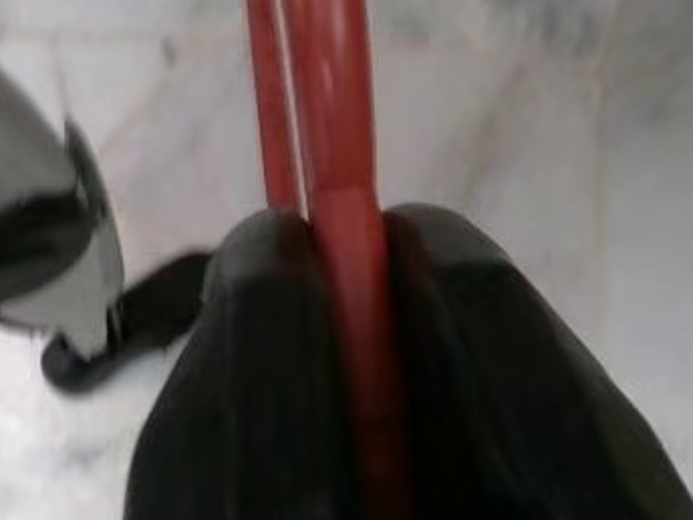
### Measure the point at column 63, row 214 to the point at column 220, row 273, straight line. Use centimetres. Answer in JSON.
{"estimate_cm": 35.4}

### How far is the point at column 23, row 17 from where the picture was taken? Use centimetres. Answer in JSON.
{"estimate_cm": 86.9}

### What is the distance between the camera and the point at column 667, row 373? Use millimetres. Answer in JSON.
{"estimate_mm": 720}

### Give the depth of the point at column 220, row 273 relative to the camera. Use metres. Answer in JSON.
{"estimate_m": 0.076}

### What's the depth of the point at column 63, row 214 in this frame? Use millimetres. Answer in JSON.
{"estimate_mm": 403}

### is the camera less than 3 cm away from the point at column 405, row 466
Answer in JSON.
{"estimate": false}

